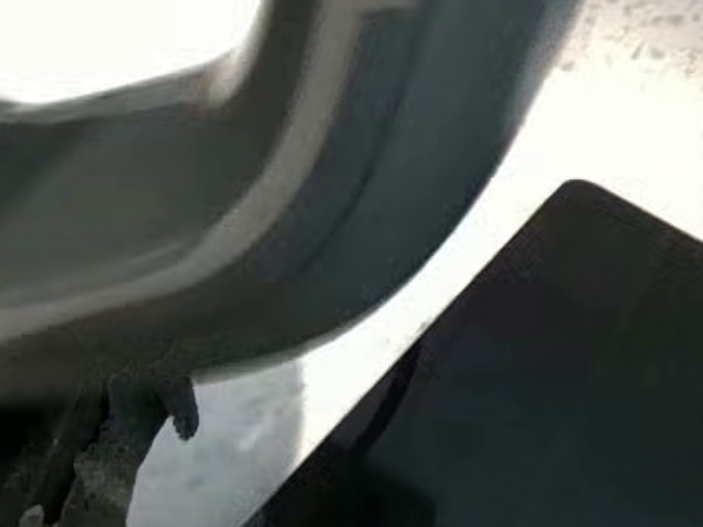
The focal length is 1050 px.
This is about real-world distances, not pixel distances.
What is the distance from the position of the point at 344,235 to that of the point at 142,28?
0.25m

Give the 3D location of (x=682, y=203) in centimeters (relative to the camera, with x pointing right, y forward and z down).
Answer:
(9.1, 28.0, -1.7)

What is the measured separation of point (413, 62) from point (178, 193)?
0.89 inches

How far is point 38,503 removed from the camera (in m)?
0.08

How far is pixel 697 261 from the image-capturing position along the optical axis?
265 millimetres

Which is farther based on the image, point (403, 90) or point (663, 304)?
point (663, 304)

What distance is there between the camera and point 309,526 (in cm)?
19.7

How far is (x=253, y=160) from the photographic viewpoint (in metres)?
0.07

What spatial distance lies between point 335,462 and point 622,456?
0.06 metres

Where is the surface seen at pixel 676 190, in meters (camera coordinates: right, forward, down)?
(0.090, 0.284, -0.020)

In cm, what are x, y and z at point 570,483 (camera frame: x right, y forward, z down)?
(4.5, 21.0, 4.5)

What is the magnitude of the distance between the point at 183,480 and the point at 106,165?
133 mm

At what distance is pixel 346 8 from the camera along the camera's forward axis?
62mm

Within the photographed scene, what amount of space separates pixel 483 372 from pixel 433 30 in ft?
0.57

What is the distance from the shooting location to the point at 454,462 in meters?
0.21

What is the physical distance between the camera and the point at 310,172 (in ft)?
0.23

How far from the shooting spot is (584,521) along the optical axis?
204 mm

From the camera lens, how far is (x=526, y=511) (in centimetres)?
20.4

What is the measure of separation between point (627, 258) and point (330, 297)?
0.20 metres
